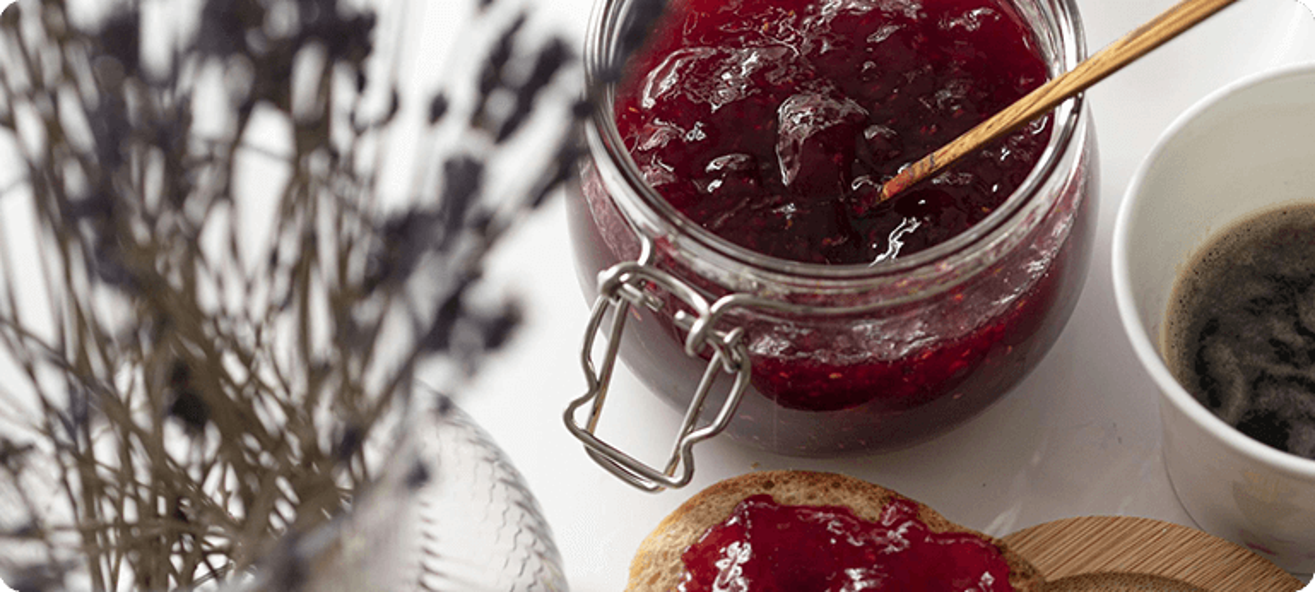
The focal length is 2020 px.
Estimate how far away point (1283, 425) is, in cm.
42.3
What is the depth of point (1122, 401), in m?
0.460
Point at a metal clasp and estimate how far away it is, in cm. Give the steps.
Position in the image: (698, 337)
Opposite edges: (650, 252), (652, 491)
Size in the image = sqrt((652 - 650)^2 + (491 - 252)^2) = 239 px
Real size: about 4.5 cm
Depth = focal length * real size / size in the image = 2020 * 4.5 / 239 = 38.0 cm
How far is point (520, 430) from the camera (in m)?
0.469
